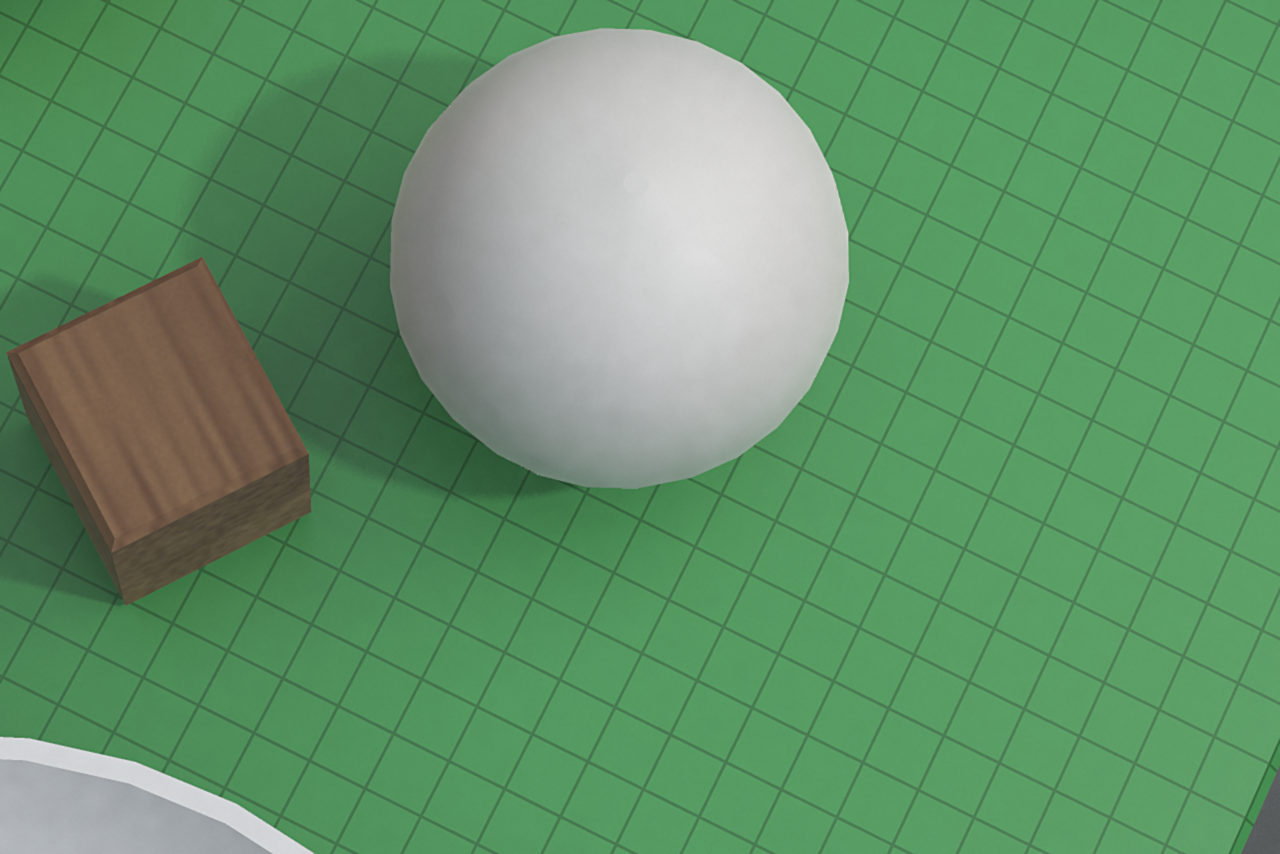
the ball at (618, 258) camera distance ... 19.4 inches
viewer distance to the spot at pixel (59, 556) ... 21.3 inches
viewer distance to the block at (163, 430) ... 20.1 inches
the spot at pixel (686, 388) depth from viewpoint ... 19.7 inches
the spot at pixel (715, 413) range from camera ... 19.9 inches
